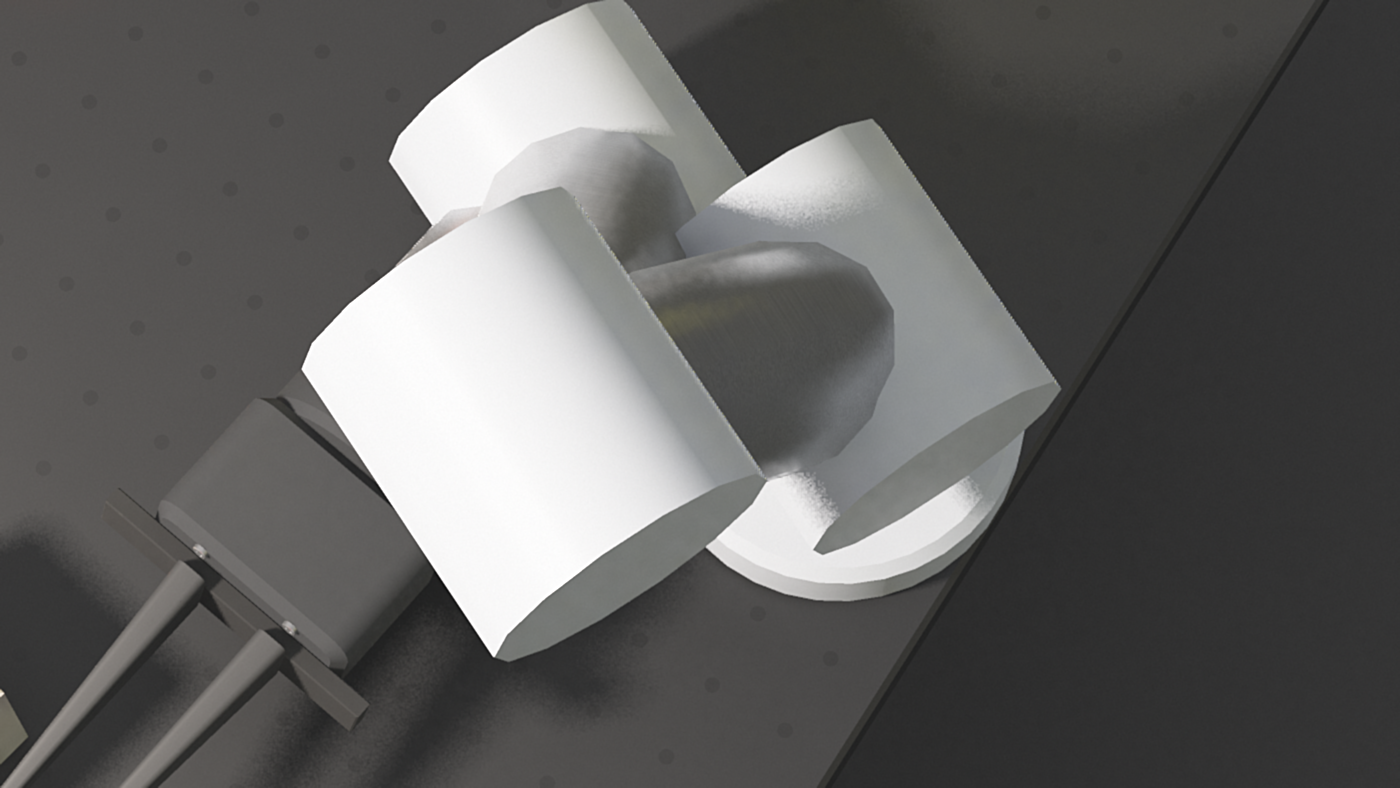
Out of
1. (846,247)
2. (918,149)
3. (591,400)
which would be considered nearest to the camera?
(591,400)

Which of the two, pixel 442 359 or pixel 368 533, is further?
pixel 368 533

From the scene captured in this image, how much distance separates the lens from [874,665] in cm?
192.8

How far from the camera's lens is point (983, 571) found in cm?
267.8

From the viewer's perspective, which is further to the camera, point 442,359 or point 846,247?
point 846,247

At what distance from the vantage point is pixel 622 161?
1828 millimetres

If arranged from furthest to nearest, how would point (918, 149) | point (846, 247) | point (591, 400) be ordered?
point (918, 149)
point (846, 247)
point (591, 400)

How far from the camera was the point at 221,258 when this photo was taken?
195.5 centimetres

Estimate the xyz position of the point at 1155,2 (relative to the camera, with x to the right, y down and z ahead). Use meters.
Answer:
(0.142, -0.122, 1.976)

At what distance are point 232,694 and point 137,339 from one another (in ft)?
0.551

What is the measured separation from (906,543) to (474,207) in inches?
6.52

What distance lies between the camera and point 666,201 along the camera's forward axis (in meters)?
1.823

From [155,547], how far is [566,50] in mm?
189

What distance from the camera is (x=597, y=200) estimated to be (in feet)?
5.853

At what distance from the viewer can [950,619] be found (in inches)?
105.23

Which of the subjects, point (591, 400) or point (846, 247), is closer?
point (591, 400)

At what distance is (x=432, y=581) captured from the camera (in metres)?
1.933

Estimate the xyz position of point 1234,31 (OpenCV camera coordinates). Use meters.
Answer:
(0.166, -0.113, 1.974)

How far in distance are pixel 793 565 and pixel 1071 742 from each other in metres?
0.778

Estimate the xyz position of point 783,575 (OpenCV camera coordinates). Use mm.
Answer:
(25, 54, 1903)

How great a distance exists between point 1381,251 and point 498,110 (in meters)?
0.920

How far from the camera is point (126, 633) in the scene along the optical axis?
182.3 cm

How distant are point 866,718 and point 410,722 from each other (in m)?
0.138
